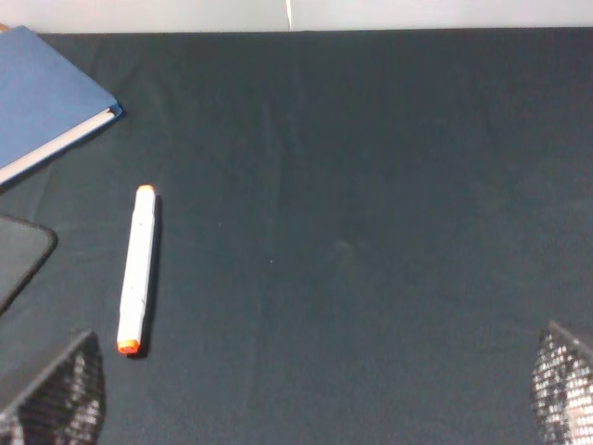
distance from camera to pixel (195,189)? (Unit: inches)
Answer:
Maybe 19.7 inches.
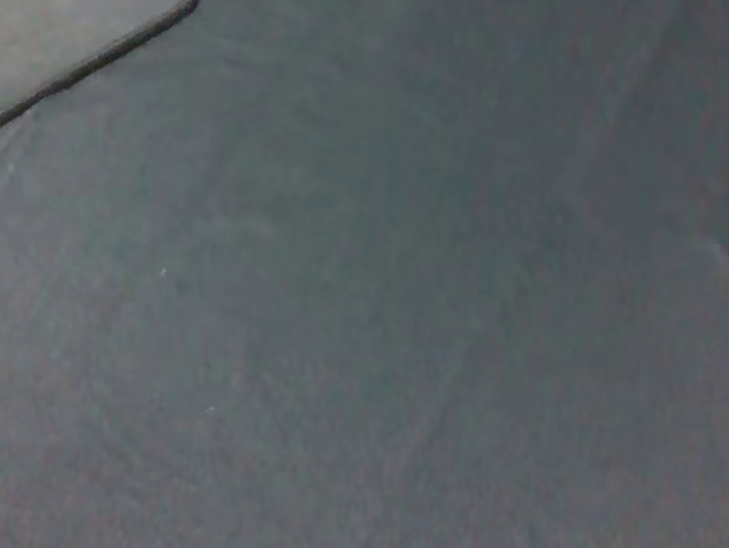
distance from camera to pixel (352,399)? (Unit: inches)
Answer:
Maybe 14.7 inches.
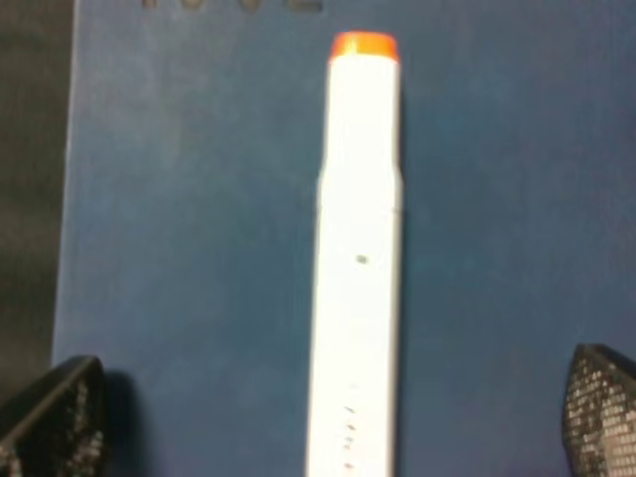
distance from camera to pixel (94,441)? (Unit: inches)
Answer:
Maybe 4.3 inches.
